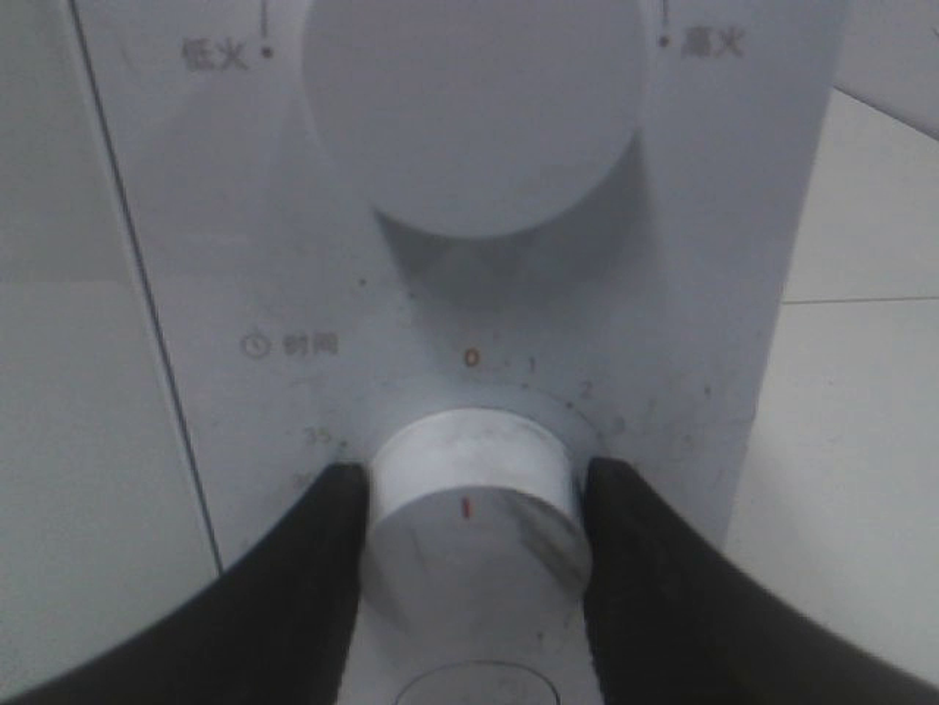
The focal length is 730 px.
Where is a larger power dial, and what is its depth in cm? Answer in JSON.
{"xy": [477, 103], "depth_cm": 7.9}
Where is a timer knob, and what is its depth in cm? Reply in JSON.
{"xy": [470, 514], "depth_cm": 10.7}
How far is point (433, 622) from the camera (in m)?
0.118
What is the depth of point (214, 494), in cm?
12.7
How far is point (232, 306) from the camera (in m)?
0.108
